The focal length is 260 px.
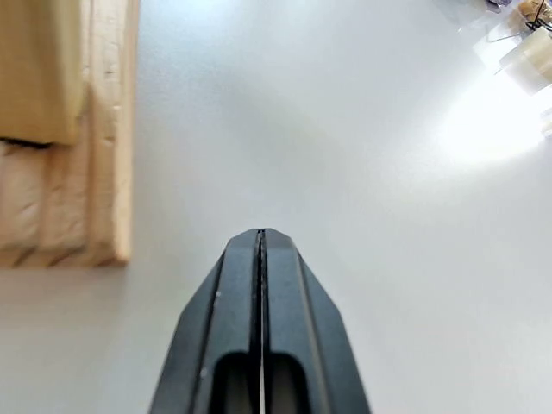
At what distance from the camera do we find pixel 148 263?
95 millimetres

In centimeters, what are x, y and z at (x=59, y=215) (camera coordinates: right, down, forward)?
(-6.6, -0.2, 8.2)

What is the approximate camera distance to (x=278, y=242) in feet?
0.259

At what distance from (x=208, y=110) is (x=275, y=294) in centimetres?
11.1

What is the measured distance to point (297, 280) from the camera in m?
0.066

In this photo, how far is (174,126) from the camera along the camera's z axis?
4.91 inches

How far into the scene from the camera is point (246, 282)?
0.066 metres

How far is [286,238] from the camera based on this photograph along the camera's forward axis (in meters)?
0.082

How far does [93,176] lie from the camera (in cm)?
8.8

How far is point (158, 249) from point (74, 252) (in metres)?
0.025

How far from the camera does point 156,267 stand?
9.5 cm

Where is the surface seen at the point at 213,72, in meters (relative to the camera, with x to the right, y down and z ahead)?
(-0.033, -0.085, 0.149)

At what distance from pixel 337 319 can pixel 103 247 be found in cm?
7.6

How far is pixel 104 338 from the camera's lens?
8.4 cm

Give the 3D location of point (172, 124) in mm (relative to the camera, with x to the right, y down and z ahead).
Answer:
(-47, -46, 124)

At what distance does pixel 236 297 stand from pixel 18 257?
0.233 feet
